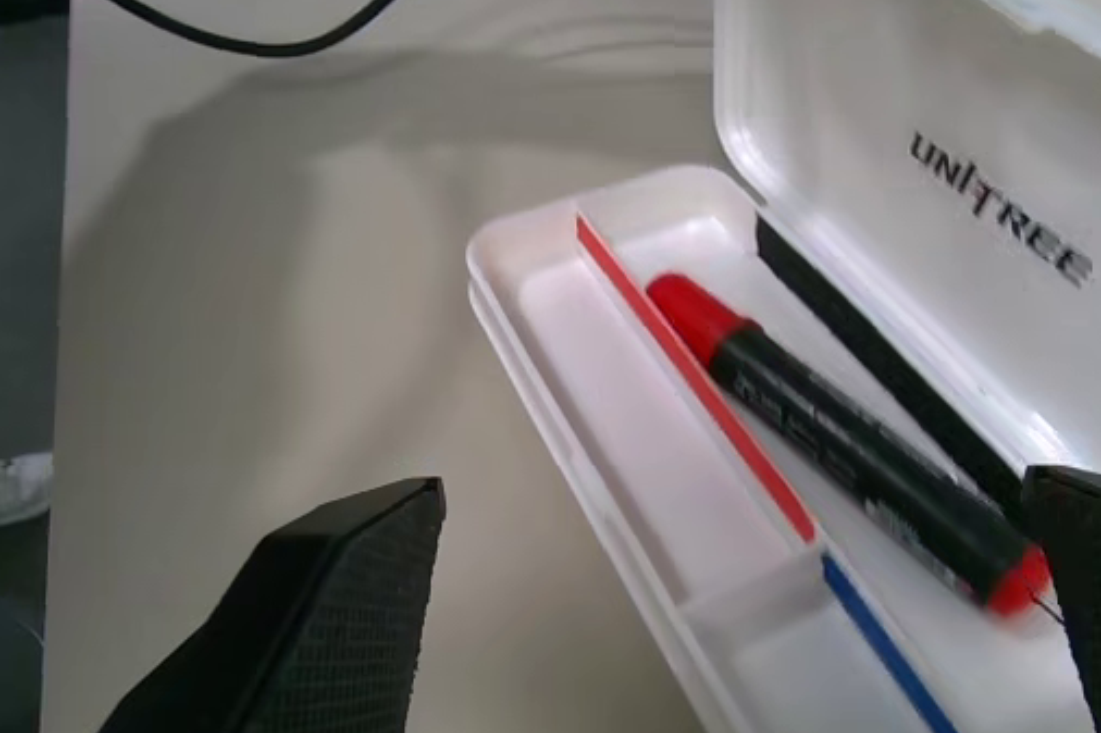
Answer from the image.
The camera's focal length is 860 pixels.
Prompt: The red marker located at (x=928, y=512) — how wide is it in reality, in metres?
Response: 0.017 metres

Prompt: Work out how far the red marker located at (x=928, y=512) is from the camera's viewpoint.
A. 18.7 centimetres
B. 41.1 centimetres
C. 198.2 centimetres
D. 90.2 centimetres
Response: A

